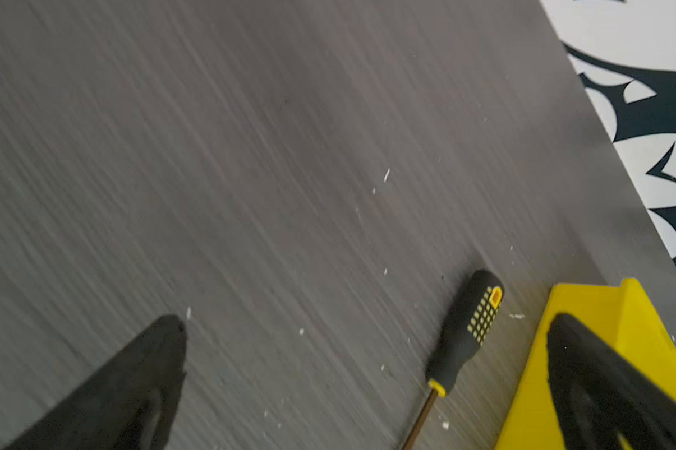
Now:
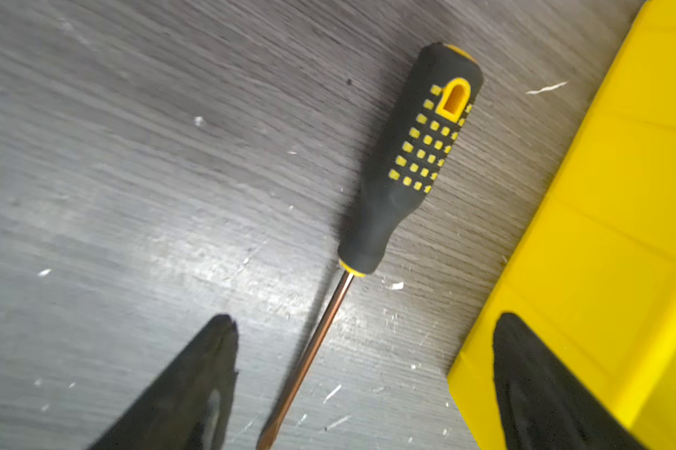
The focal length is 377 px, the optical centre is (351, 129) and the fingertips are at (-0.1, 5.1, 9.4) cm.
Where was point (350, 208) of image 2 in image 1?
[434, 353]
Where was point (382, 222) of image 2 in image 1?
[459, 356]
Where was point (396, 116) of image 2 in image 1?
[461, 302]
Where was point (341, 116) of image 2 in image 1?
[436, 293]
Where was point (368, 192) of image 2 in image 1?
[454, 336]
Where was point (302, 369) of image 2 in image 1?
out of view
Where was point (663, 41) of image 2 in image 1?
[566, 304]
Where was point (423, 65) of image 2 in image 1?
[480, 278]
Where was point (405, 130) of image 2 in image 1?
[475, 306]
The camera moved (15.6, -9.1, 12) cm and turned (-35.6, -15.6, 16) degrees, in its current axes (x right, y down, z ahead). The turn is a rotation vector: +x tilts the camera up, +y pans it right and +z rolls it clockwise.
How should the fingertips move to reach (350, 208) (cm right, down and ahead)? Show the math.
In image 1: (434, 353)
Lens distortion: small
Corrected for the turn = (434, 353) rotated by (35.6, 15.6, -16) degrees = (561, 63)
Parallax in x = 561 - 350 = 211 px
Pixels from centre = 561 - 351 = 210 px
Depth = (focal length · move right - pixels from centre · move ahead) / parallax = (377 · 15.6 - 210 · 12) / 211 = (5881.2 - 2520) / 211 = 3361.2 / 211 = 15.9 cm
Right of the camera ≈ 0.0 cm
Down from the camera ≈ 3.1 cm
From the fingertips = (right, down, depth) - fingertips = (0.0, 3.1, 15.9) - (-0.1, 5.1, 9.4) = (0.1, -2.0, 6.5) cm
Is that point where the fingertips would close? no
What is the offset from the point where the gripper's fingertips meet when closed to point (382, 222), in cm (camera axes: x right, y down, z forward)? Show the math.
In image 1: (459, 356)
Lens distortion: small
Corrected for the turn = (459, 356) rotated by (35.6, 15.6, -16) degrees = (589, 60)
Parallax in x = 589 - 382 = 207 px
Pixels from centre = 589 - 351 = 238 px
Depth = (focal length · move right - pixels from centre · move ahead) / parallax = (377 · 15.6 - 238 · 12) / 207 = (5881.2 - 2856) / 207 = 3025.2 / 207 = 14.6 cm
Right of the camera ≈ 1.2 cm
Down from the camera ≈ 3.4 cm
From the fingertips = (right, down, depth) - fingertips = (1.2, 3.4, 14.6) - (-0.1, 5.1, 9.4) = (1.3, -1.7, 5.2) cm
Is that point where the fingertips would close? no
